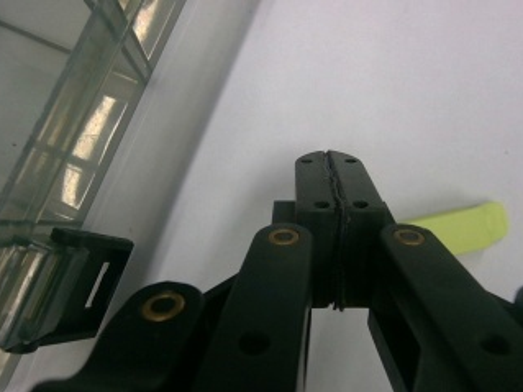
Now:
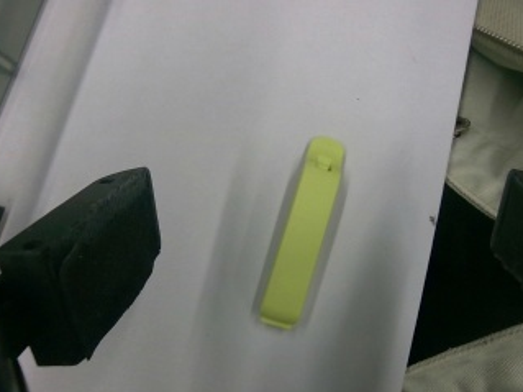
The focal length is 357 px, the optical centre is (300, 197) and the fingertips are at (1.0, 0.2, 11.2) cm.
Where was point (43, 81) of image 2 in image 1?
[175, 94]
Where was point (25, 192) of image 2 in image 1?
[149, 222]
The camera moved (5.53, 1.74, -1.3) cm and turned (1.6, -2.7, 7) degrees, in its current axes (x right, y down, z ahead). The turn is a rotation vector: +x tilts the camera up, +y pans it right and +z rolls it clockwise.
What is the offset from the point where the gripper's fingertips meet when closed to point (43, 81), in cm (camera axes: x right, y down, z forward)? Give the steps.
In image 1: (175, 94)
Lens distortion: small
With the camera's turn undone = (175, 94) rotated by (-1.6, 2.7, -7) degrees = (184, 121)
Shift in x = 184 − 43 = 141 px
Pixels from centre = 184 − 300 = -116 px
Depth = (focal length × move right − pixels from centre × move ahead) ÷ shift = (357 × 5.53 − (-116) × (-1.3)) ÷ 141 = (1974.21 − 150.8) ÷ 141 = 1823.41 ÷ 141 = 12.9 cm
Right of the camera = (x − centre x) × depth ÷ focal length = (43 − 300) × 12.9 ÷ 357 = -9.3 cm
Down from the camera = (y − centre y) × depth ÷ focal length = (81 − 197) × 12.9 ÷ 357 = -4.2 cm
Offset = (right, down, depth) − fingertips = (-9.3, -4.2, 12.9) − (1.0, 0.2, 11.2) = (-10.3, -4.4, 1.7) cm
Is that point where the fingertips would close? no
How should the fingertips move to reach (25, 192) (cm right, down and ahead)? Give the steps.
In image 1: (149, 222)
Lens distortion: small
With the camera's turn undone = (149, 222) rotated by (-1.6, 2.7, -7) degrees = (173, 248)
Shift in x = 173 − 25 = 148 px
Pixels from centre = 173 − 300 = -127 px
Depth = (focal length × move right − pixels from centre × move ahead) ÷ shift = (357 × 5.53 − (-127) × (-1.3)) ÷ 148 = (1974.21 − 165.1) ÷ 148 = 1809.11 ÷ 148 = 12.2 cm
Right of the camera = (x − centre x) × depth ÷ focal length = (25 − 300) × 12.2 ÷ 357 = -9.4 cm
Down from the camera = (y − centre y) × depth ÷ focal length = (192 − 197) × 12.2 ÷ 357 = -0.2 cm
Offset = (right, down, depth) − fingertips = (-9.4, -0.2, 12.2) − (1.0, 0.2, 11.2) = (-10.4, -0.4, 1.0) cm
Is that point where the fingertips would close? no
